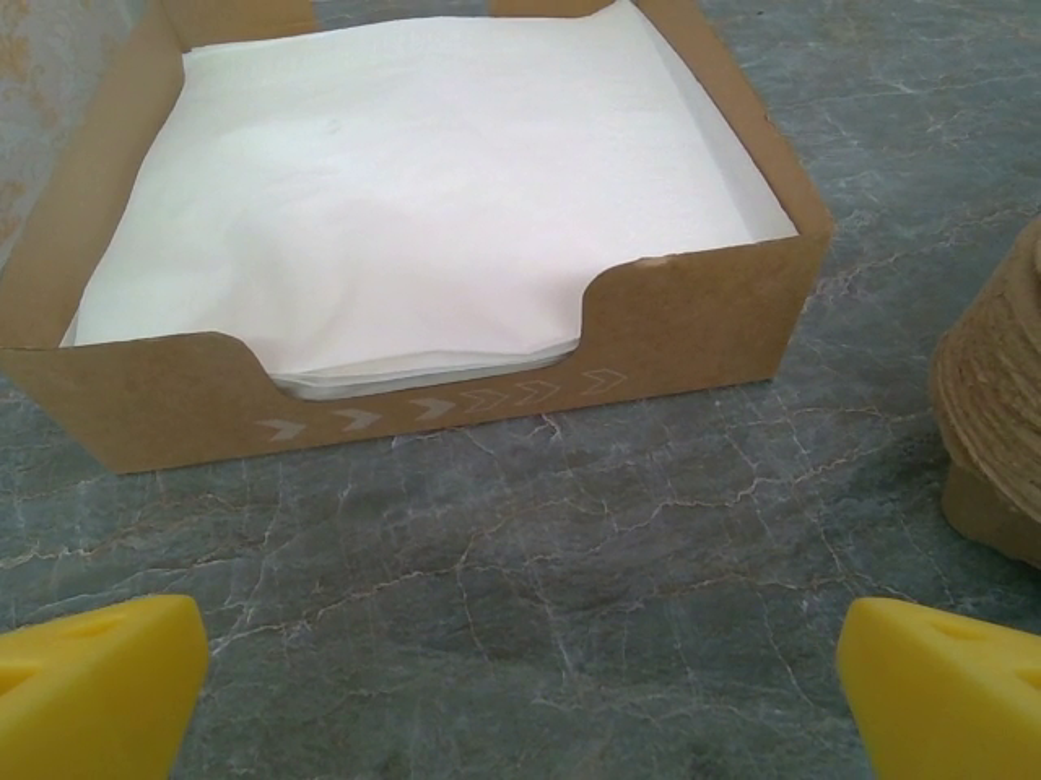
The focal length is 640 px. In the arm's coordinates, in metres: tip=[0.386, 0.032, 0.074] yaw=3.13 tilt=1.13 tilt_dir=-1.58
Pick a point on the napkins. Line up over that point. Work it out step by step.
Napkins: pixel (423, 179)
Where the gripper would land: (530, 723)
Gap right in the image ≈ -0.032 m
Gap up in the image ≈ 0.154 m
Image right, in the arm's axes = (cos(yaw), sin(yaw)) = (cos(3.13), sin(3.13)) = (-1.000, 0.012)
Image up, in the arm's axes = (-sin(yaw), cos(yaw)) = (-0.012, -1.000)
Move = gap right · image right + gap up · image up = -0.032 · (-1.000, 0.012) + 0.154 · (-0.012, -1.000) = (0.030, -0.154) m
Goal = tip + move = (0.386, 0.032) + (0.030, -0.154) = (0.416, -0.122) m
Length of the move = √(0.030² + (-0.154)²) = 0.157 m
Lined up to begin with (within 0.02 m)? 0.157 ≥ 0.02, so no
